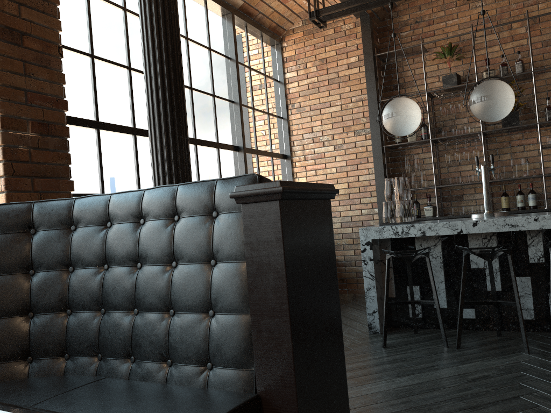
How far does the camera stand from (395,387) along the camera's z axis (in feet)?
9.09

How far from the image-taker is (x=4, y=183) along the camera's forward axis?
275cm

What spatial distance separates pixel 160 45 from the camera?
2406 mm

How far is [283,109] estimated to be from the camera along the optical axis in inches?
256

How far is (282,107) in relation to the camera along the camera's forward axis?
653 cm

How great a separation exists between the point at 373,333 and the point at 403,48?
3.56 m

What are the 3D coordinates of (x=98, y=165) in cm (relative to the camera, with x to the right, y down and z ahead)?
(-135, -31, 363)

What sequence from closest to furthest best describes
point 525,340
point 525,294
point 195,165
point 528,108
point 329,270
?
point 329,270, point 525,340, point 525,294, point 195,165, point 528,108

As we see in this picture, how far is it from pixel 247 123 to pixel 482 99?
2747 millimetres

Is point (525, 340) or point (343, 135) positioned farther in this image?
point (343, 135)

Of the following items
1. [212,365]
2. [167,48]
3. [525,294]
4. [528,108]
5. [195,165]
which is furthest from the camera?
[528,108]

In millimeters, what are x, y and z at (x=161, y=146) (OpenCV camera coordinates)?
(-570, -303, 2391)

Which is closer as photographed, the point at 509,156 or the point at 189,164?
the point at 189,164

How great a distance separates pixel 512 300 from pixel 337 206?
9.24ft

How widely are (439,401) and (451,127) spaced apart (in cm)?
416

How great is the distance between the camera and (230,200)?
66.1 inches

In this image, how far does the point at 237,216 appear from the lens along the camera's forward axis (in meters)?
1.66

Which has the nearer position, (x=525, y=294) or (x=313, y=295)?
(x=313, y=295)

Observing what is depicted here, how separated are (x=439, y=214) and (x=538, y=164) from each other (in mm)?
1238

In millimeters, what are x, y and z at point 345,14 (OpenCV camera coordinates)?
(663, -1826, 4543)

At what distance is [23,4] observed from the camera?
297 cm

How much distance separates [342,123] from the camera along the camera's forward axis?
20.2 ft

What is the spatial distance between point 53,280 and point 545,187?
197 inches
